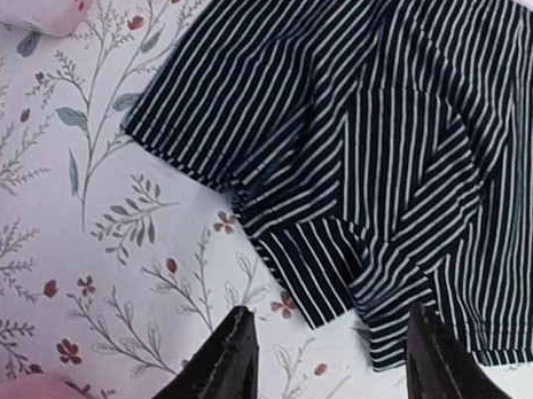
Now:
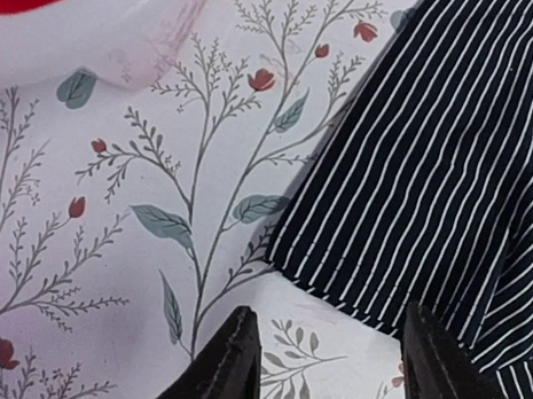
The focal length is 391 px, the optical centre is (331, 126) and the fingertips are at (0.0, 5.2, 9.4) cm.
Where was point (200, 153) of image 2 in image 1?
[95, 71]
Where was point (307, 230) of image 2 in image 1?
[152, 112]
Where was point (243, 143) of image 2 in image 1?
[121, 62]
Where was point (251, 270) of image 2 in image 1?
[120, 141]
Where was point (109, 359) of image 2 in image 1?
[36, 211]
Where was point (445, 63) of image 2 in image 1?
out of view
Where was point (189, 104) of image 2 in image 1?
[92, 43]
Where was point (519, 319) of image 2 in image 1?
[315, 179]
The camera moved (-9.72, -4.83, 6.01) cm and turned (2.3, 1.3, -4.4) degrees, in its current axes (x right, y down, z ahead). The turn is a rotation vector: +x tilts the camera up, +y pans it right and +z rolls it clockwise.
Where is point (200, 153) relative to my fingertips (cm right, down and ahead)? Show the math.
Match in image 1: (95, 71)
Lens distortion: too large to triangulate
Depth by eye ≈ 15.3 cm
Right of the camera ≈ -5.4 cm
Down from the camera ≈ 1.1 cm
From the fingertips = (right, down, depth) - fingertips = (-5.4, 1.1, 15.3) - (0.0, 5.2, 9.4) = (-5.4, -4.1, 5.9) cm
Would closing now pinch that exact spot? no
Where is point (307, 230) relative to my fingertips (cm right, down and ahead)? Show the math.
Match in image 1: (152, 112)
Lens distortion: too large to triangulate
Depth by eye ≈ 14.6 cm
Right of the camera = (x - centre x) · depth / focal length = (307 - 331) · 14.6 / 391 = -0.9 cm
Down from the camera = (y - centre y) · depth / focal length = (230 - 126) · 14.6 / 391 = 3.9 cm
From the fingertips = (right, down, depth) - fingertips = (-0.9, 3.9, 14.6) - (0.0, 5.2, 9.4) = (-0.9, -1.3, 5.2) cm
Would closing now pinch that exact spot? no
